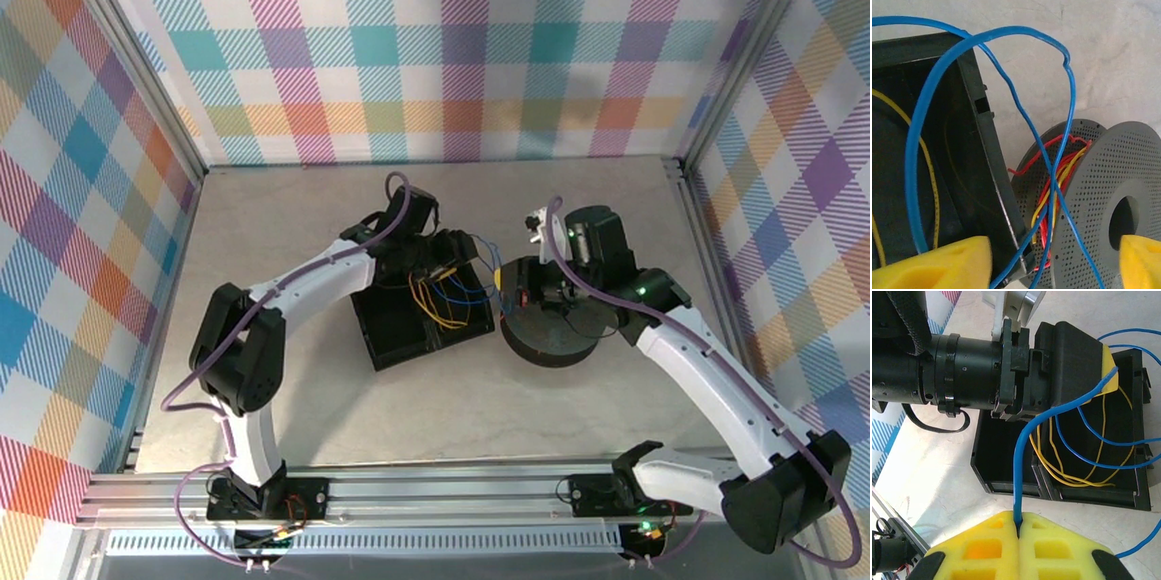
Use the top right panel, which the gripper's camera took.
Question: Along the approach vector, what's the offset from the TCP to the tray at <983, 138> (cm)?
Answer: 5.5

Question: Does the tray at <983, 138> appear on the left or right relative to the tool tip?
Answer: left

